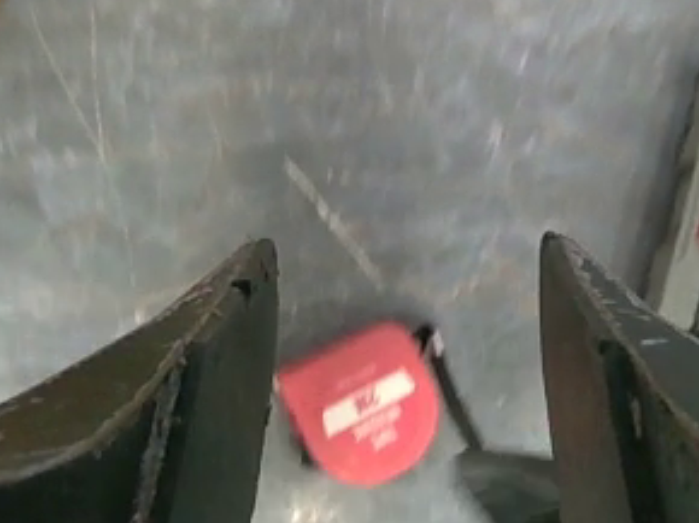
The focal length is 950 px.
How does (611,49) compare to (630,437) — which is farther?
(611,49)

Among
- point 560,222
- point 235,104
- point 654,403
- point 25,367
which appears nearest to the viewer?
point 654,403

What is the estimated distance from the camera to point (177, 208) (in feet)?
1.290

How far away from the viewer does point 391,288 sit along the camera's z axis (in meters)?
0.419

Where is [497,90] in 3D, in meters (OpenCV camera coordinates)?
(0.070, -0.081, 0.440)

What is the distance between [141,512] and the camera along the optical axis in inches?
3.12

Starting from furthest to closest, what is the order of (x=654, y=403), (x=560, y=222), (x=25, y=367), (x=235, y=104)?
(x=560, y=222)
(x=235, y=104)
(x=25, y=367)
(x=654, y=403)

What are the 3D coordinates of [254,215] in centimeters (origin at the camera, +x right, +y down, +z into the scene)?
(-3.9, -2.0, 40.3)

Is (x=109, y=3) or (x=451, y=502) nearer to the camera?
(x=109, y=3)

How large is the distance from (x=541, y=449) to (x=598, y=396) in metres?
0.349

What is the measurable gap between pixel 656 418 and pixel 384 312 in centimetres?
33.6

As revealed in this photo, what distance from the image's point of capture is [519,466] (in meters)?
0.274

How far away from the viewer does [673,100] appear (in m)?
0.469

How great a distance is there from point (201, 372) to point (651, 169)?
1.329ft

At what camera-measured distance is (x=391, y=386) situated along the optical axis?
395 mm

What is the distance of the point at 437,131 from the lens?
0.429 metres

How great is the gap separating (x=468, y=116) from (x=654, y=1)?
0.418 ft

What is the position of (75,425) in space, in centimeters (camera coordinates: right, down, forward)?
(-2.3, 1.3, 8.3)

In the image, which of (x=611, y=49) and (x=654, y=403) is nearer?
(x=654, y=403)

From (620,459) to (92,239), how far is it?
320 mm

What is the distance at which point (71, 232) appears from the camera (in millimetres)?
381

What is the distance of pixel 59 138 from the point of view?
38.1 centimetres

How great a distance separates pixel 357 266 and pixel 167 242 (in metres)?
0.081
